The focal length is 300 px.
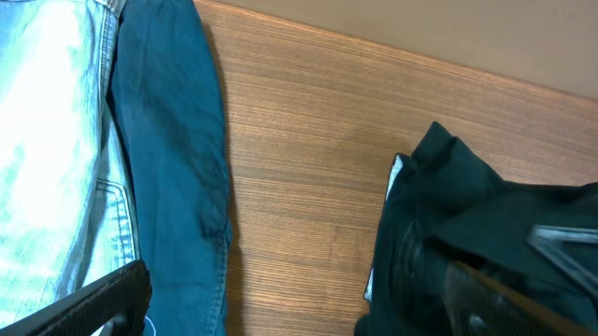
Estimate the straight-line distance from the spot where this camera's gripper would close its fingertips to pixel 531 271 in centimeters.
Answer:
20.3

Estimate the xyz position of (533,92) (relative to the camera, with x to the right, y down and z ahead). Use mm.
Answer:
(375, -121, 480)

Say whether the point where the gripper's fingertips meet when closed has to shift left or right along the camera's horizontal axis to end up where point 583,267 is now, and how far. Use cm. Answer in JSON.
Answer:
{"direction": "right", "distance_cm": 18.1}

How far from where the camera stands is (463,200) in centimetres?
28.7

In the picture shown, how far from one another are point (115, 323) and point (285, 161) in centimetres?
30.2

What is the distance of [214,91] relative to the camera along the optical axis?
0.361m

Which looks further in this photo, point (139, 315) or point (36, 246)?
point (36, 246)

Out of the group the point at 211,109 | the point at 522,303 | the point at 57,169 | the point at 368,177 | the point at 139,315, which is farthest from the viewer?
the point at 368,177

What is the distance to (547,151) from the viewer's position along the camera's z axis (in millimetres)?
452

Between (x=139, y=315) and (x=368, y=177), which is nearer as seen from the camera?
(x=139, y=315)

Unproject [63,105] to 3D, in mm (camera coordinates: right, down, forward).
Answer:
(-235, -63, 298)

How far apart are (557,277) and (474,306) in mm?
179

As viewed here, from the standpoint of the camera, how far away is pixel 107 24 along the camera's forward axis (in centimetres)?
34.3

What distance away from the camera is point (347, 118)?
40.9 cm

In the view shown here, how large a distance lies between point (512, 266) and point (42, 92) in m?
0.451

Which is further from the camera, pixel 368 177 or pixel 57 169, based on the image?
pixel 368 177

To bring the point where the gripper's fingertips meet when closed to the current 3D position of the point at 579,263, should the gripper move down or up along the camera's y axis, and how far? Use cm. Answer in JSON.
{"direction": "down", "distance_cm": 2.7}

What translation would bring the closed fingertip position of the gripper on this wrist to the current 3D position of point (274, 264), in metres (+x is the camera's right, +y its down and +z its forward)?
(-0.028, 0.074, 0.245)

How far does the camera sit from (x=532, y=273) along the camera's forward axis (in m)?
0.209

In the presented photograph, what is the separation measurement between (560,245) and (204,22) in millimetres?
450

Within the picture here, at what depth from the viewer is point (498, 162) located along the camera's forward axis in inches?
16.97

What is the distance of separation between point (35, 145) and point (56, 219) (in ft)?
0.272

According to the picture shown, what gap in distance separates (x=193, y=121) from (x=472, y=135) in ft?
1.250

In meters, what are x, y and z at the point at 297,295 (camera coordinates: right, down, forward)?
(-0.002, 0.140, 0.335)

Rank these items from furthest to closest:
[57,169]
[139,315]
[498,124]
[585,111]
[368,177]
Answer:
[585,111]
[498,124]
[368,177]
[57,169]
[139,315]

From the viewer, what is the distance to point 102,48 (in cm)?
32.9

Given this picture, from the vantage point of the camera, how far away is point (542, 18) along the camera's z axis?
36.7cm
